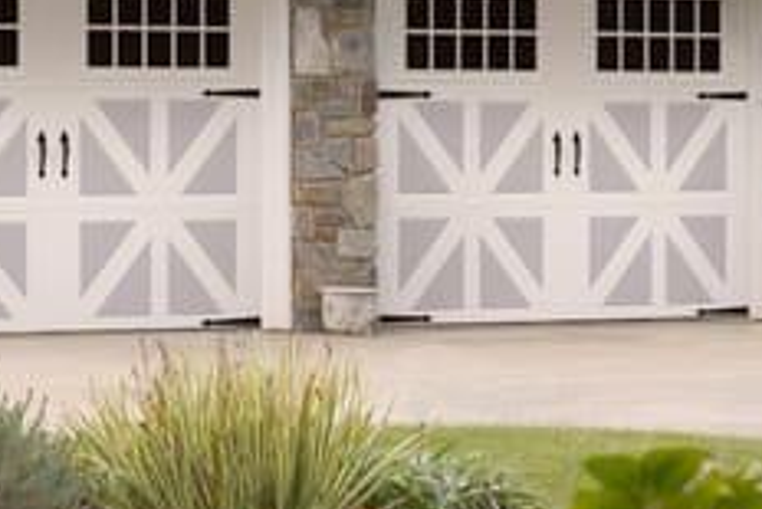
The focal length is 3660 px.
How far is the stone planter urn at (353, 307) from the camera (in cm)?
2062.5
